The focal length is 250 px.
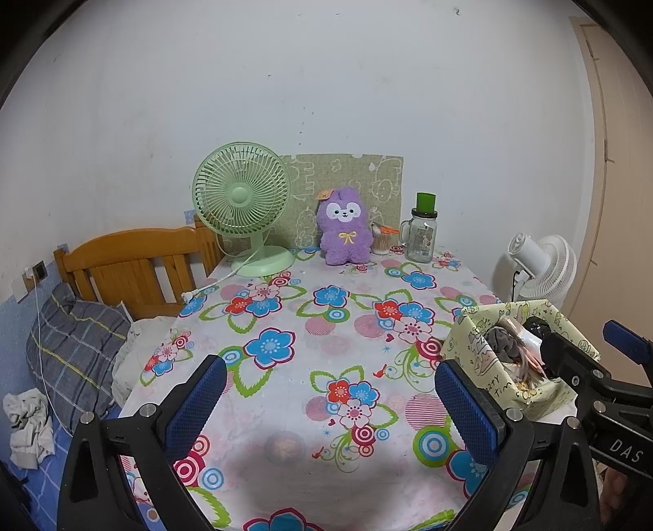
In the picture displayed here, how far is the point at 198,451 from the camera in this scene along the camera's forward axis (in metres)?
0.221

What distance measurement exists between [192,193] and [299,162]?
0.324 meters

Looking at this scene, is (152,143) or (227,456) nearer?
(227,456)

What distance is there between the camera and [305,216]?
28.97 inches

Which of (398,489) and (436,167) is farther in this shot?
(436,167)

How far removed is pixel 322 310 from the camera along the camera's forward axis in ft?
1.582

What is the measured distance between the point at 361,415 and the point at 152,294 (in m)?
0.885

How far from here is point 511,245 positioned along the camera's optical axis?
70.7 cm

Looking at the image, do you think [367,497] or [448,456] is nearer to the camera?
[367,497]

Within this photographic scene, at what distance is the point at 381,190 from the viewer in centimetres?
71.0

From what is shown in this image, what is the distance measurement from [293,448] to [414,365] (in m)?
0.209

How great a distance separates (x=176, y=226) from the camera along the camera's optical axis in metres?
0.706

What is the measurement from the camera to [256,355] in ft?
1.224

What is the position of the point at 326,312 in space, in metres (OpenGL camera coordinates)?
(-0.005, -0.051, -0.473)

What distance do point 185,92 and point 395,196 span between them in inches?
29.42

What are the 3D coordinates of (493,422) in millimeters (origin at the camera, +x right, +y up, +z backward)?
(54, -45, -61)

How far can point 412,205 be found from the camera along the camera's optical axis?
73.2cm

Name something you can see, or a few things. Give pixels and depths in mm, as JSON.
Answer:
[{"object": "green desk fan", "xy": [245, 204], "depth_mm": 484}, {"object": "purple plush toy", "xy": [345, 226], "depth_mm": 635}, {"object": "tablecloth", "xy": [285, 368], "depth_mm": 352}, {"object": "wooden headboard", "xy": [135, 265], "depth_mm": 722}]
